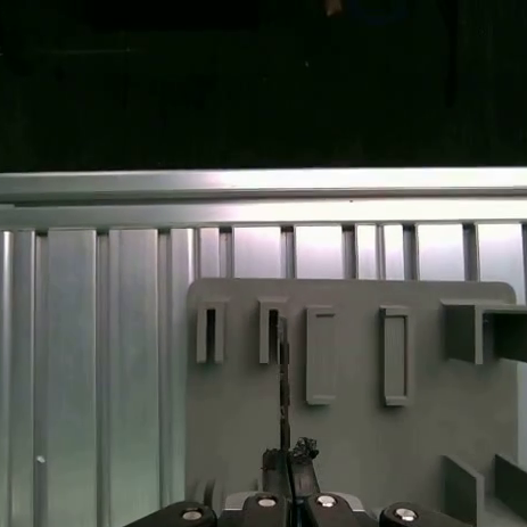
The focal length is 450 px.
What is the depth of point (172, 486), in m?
0.281
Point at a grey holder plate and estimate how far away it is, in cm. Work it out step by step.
Position in the image: (403, 378)
Edge pixels: (186, 405), (515, 411)
Size in pixels = √((515 − 186)² + (411 − 405)²) = 329 px
Actual size ≈ 20.5 cm
Distance from the camera = focal length × actual size ÷ size in pixels = 450 × 20.5 ÷ 329 = 28.0 cm
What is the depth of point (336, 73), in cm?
110.4
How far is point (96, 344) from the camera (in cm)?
28.4
